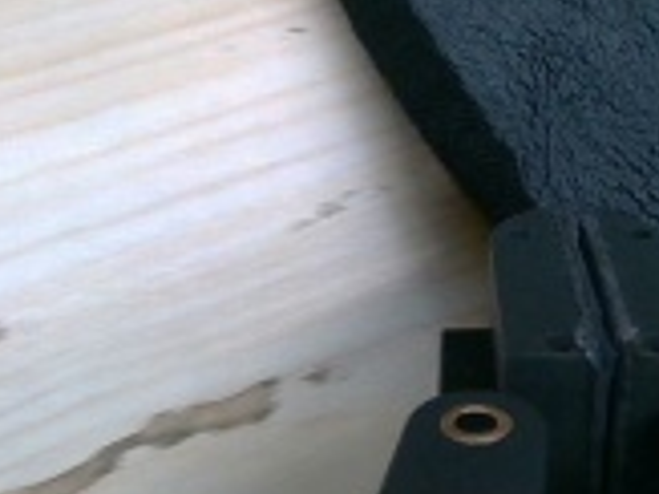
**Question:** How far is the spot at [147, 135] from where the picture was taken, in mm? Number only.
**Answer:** 140

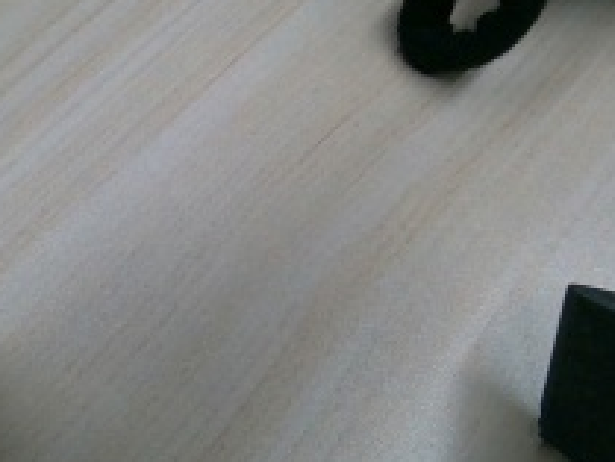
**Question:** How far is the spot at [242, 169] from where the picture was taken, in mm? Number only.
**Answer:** 120

